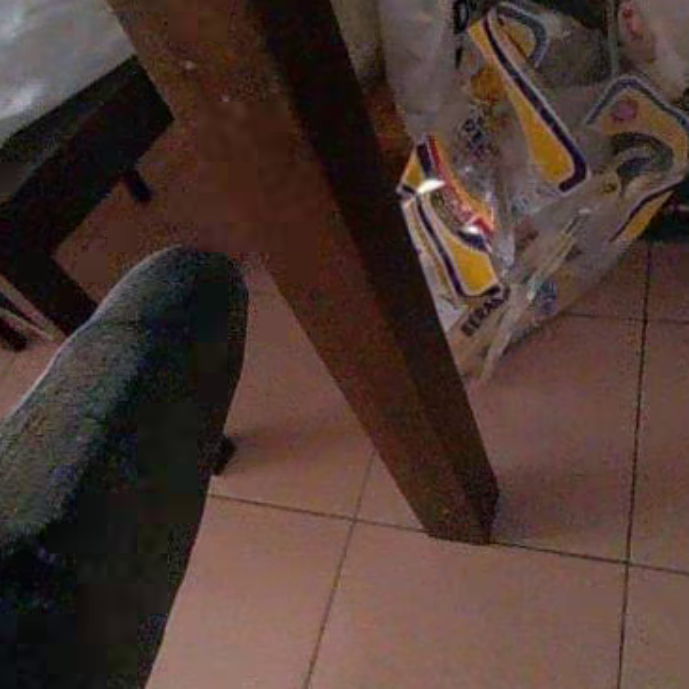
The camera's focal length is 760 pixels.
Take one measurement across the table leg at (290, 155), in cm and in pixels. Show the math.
Physical size ≈ 8.0 cm
Edge pixels: (220, 193), (366, 115)
Size in pixels = √((366 - 220)² + (193 - 115)²) = 166 px
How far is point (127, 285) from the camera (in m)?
0.09
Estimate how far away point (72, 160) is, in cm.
58.9
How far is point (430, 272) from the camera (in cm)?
86.0
